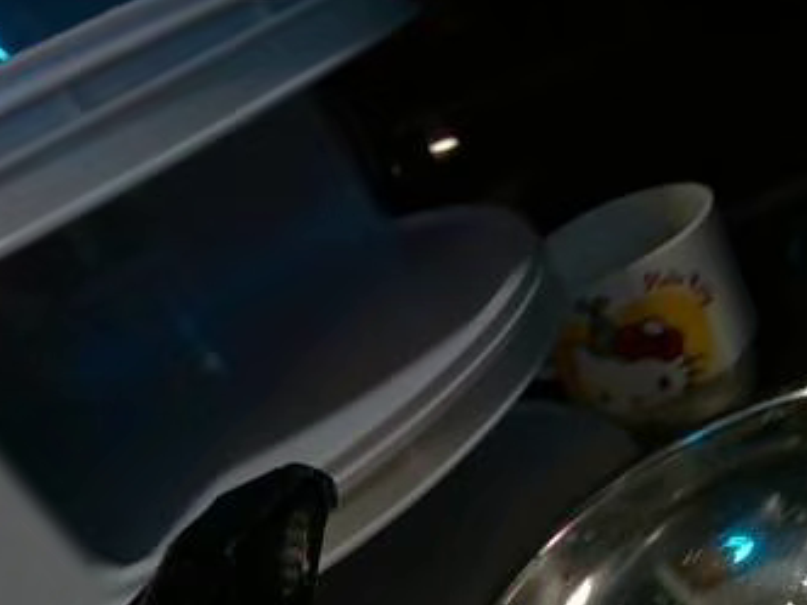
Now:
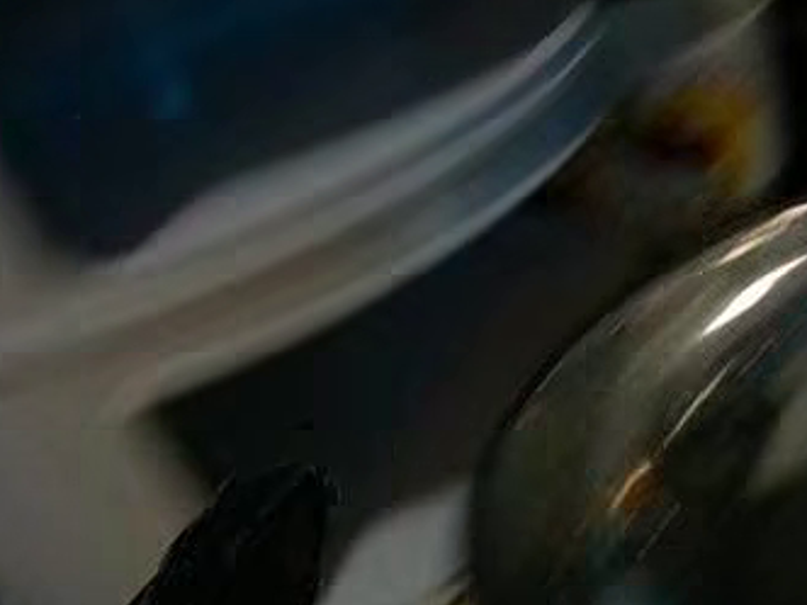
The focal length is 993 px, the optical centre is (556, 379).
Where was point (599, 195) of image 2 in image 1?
[584, 394]
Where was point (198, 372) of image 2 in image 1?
out of view
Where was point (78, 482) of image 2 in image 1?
out of view
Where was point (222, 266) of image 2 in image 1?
hidden
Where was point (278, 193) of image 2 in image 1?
[286, 461]
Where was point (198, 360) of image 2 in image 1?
hidden
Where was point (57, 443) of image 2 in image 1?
out of view
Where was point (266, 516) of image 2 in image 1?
on the gripper
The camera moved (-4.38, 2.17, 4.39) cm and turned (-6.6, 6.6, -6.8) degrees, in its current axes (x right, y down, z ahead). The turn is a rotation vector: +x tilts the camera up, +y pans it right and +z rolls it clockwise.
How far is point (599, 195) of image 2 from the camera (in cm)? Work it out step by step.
In image 1: (584, 394)
Lens distortion: small
Without the rotation = (584, 394) rotated by (6.6, -6.6, 6.8) degrees = (474, 276)
Disparity in x = 474 - 599 = -125 px
Pixels from centre = 474 - 556 = -82 px
Depth = (focal length * move right - pixels from centre * move ahead) / disparity = (993 * (-4.38) - (-82) * 4.39) / (-125) = (-4349.34 - (-359.98)) / (-125) = -3989.36 / (-125) = 31.9 cm
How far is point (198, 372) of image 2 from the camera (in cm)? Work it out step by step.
In image 1: out of view, so can't triangulate
Depth by eye: about 19.0 cm
